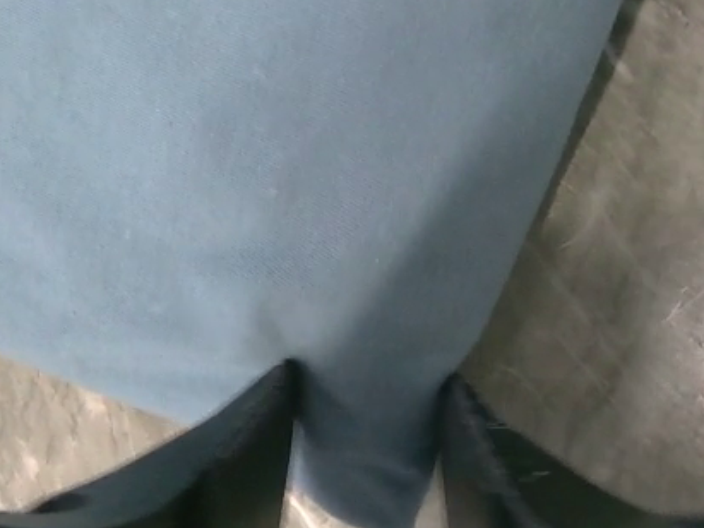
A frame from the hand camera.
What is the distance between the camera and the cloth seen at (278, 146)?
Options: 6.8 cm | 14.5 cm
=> 14.5 cm
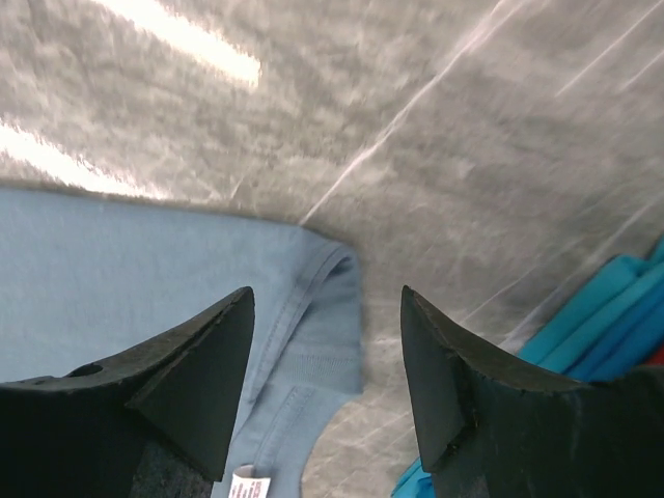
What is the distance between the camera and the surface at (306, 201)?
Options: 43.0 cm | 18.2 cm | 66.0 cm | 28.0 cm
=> 18.2 cm
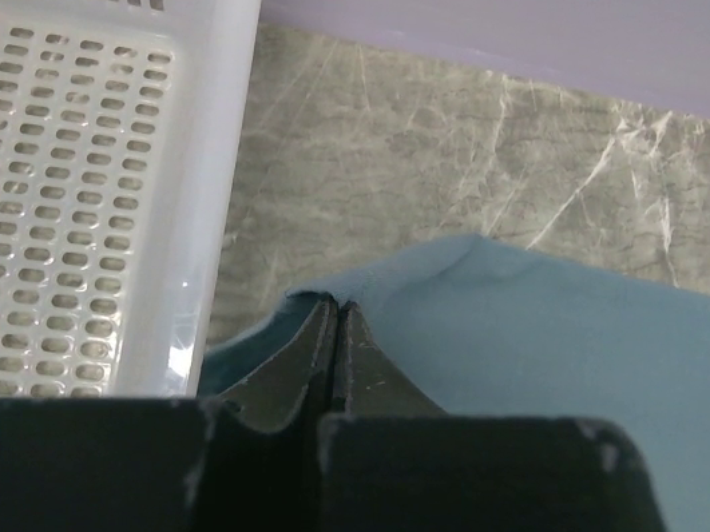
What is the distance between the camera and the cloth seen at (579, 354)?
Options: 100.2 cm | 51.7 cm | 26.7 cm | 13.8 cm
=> 26.7 cm
